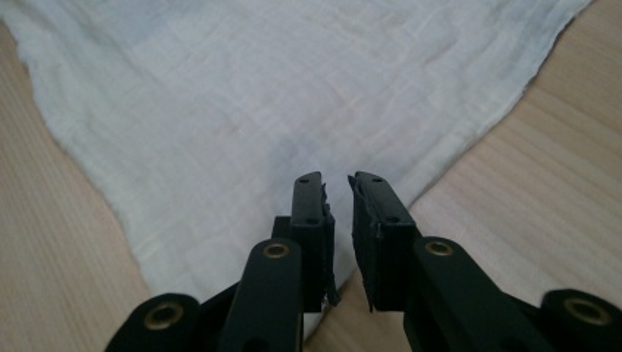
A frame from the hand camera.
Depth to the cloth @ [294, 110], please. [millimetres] 155 millimetres
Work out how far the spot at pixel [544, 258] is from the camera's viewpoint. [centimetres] 11.8 centimetres
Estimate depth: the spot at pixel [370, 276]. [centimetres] 7.9 centimetres
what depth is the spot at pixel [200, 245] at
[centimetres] 12.8 centimetres
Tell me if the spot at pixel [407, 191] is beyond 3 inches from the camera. Yes
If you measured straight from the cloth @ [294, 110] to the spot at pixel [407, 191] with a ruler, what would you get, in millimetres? 65 millimetres
